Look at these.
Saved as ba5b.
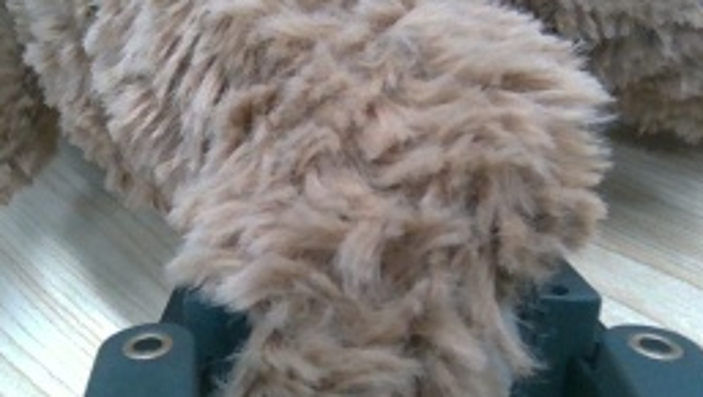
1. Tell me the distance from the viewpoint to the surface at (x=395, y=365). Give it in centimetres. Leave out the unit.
7.0
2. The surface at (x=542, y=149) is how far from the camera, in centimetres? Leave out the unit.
7.4
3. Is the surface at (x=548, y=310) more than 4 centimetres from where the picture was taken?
Yep.
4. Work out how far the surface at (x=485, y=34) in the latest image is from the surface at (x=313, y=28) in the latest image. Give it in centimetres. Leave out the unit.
2.3
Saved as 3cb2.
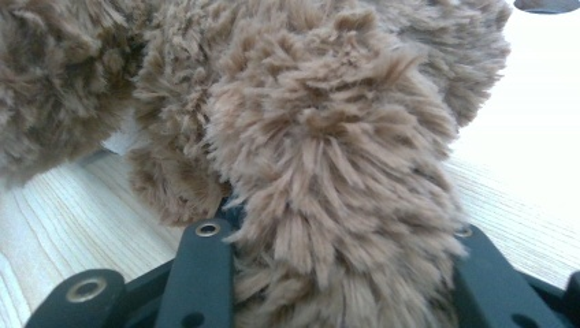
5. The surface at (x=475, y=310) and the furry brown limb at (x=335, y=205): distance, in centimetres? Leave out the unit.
3.2
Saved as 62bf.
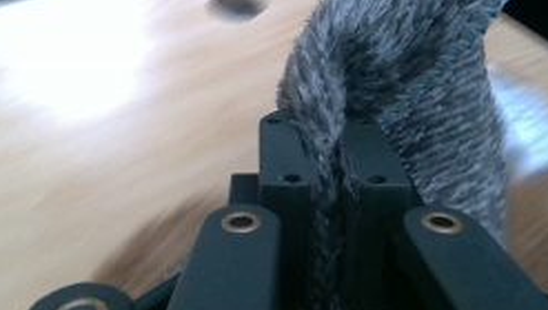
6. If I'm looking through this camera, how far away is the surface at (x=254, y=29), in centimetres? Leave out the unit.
43.7
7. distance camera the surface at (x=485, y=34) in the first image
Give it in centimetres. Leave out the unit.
8.1
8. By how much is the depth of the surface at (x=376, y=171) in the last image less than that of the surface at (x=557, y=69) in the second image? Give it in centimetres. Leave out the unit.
12.6
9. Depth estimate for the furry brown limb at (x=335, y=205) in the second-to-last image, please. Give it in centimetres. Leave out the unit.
6.5
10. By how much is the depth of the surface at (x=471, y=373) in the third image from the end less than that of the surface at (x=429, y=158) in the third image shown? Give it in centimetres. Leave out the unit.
6.3
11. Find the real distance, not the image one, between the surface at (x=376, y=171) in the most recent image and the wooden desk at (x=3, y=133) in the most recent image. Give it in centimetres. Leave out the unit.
30.8
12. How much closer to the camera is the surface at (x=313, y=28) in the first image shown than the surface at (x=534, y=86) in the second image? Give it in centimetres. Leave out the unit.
12.3
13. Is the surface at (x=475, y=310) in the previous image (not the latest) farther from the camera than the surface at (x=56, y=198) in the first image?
Nope.
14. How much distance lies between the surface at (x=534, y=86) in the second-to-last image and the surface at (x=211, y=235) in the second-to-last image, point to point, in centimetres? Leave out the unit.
24.1
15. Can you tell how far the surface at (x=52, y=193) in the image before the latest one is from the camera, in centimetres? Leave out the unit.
21.0
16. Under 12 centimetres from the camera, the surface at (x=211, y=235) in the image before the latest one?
Yep.
